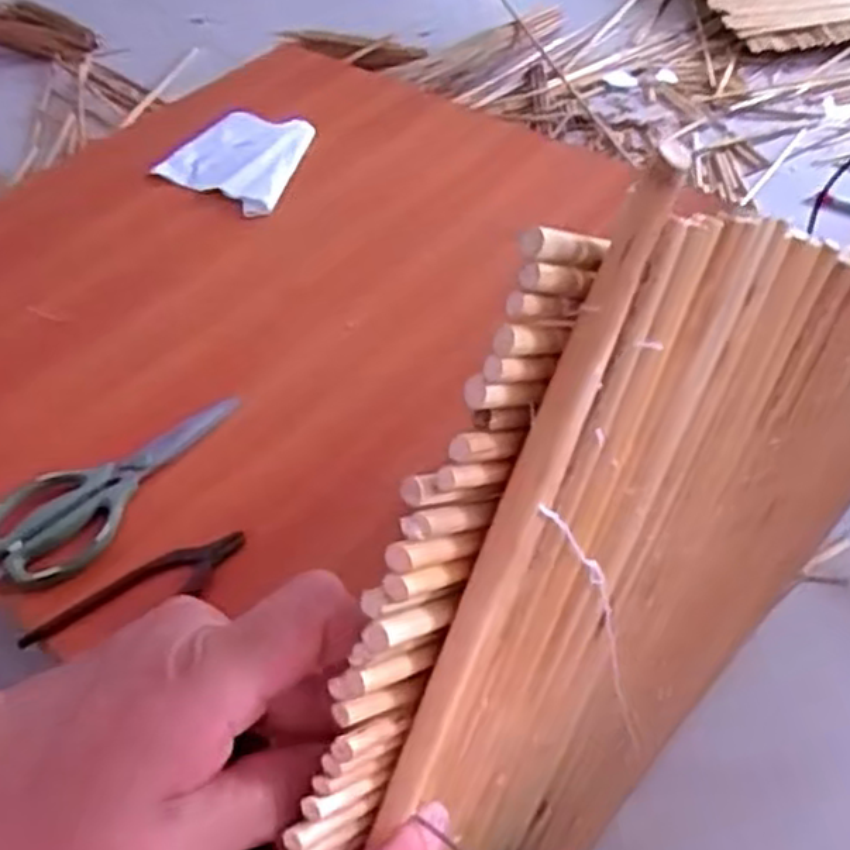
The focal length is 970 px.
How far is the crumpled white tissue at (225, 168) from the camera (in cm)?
114.4
